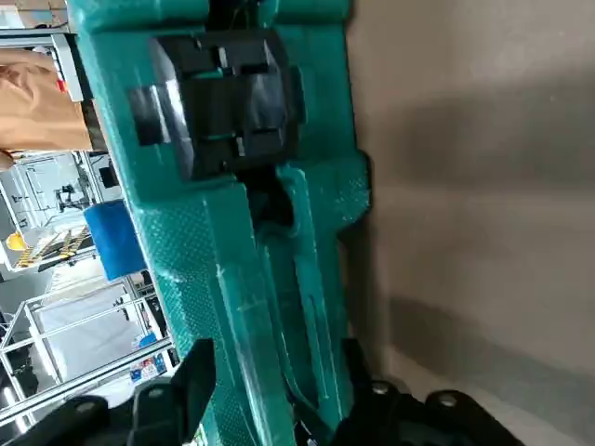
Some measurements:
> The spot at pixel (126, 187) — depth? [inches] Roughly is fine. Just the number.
5
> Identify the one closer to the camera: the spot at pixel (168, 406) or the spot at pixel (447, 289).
spot at pixel (168, 406)
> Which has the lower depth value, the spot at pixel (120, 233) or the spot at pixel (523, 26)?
spot at pixel (523, 26)
